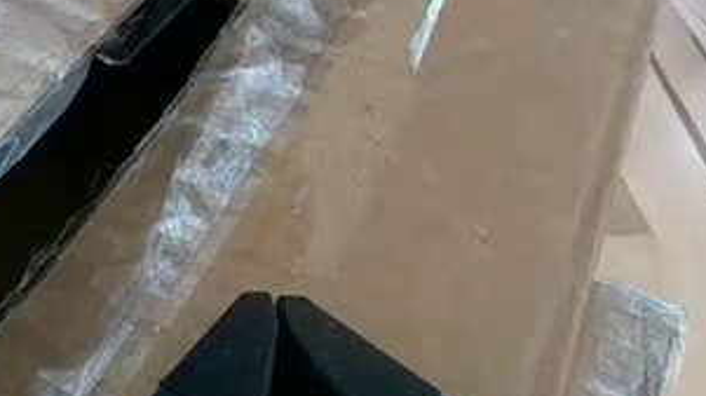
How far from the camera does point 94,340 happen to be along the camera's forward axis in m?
0.099

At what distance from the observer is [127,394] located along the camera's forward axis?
9.6 centimetres

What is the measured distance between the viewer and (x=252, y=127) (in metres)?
0.128

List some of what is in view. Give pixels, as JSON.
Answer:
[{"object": "dark slit", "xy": [62, 160]}]

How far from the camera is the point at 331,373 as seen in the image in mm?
79

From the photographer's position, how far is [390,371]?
81 mm

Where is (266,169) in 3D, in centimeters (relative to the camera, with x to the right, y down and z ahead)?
(-1.4, -0.5, 12.4)

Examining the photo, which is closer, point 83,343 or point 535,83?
point 83,343

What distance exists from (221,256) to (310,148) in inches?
1.08

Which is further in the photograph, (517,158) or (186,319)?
(517,158)

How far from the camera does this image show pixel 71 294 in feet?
0.338

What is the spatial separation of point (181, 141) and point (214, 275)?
0.026m

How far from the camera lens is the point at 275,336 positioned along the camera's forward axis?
90 mm

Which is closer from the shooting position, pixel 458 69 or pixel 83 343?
pixel 83 343

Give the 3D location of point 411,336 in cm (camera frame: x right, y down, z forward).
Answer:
(0.8, 2.0, 11.6)

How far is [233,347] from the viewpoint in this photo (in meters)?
0.084
